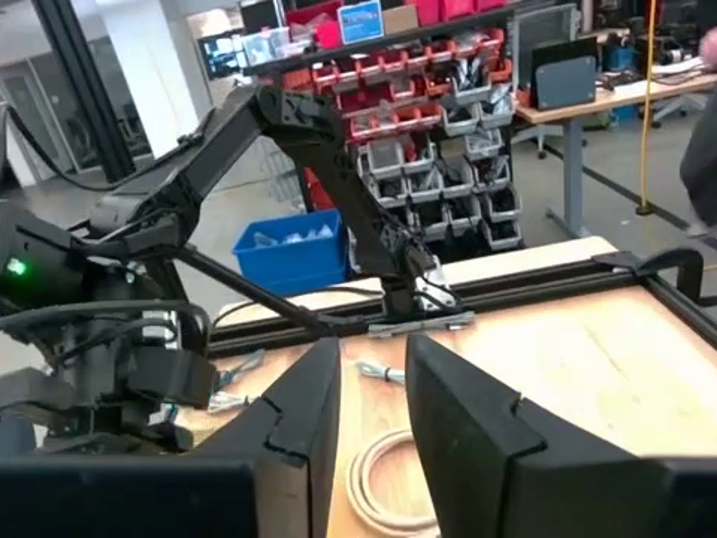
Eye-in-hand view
Of the point at [460, 50] and the point at [323, 224], the one farther from the camera is the point at [323, 224].
The actual distance between the point at [306, 189] and the point at [323, 224] is close to 26 centimetres.
The distance separating the point at [460, 50] and the point at [674, 242] is roughly 148 centimetres.
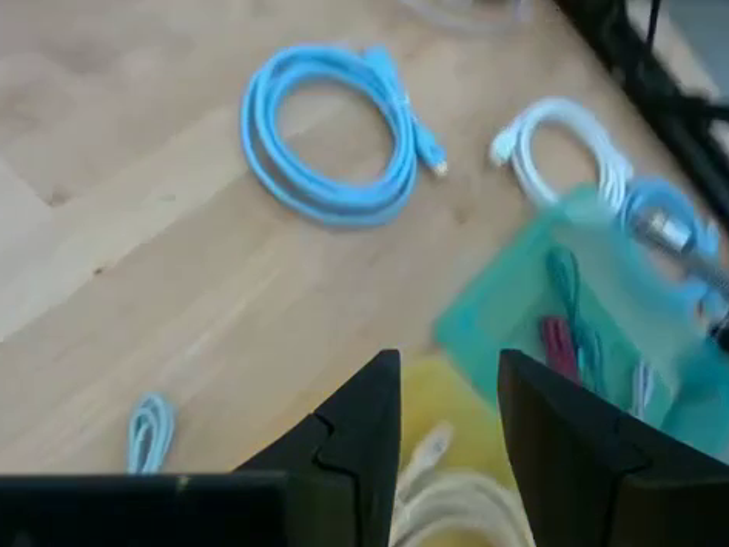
Of the point at [419, 506] and the point at [728, 239], the one farther from the camera is the point at [728, 239].
The actual distance between the point at [623, 369] and the point at [419, 506] is close to 26 centimetres.
The distance separating the point at [717, 204] and the point at [157, 353] is roughly 62 centimetres.
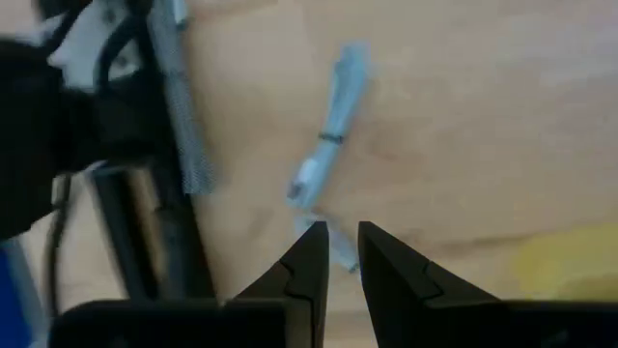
Of the point at [329, 32] and the point at [141, 287], the one farther from the camera is the point at [141, 287].
The actual distance between the point at [139, 224] and the point at [436, 239] is close to 24 centimetres.
The distance separating the point at [380, 282] and the point at [141, 287] is roughly 26 centimetres.
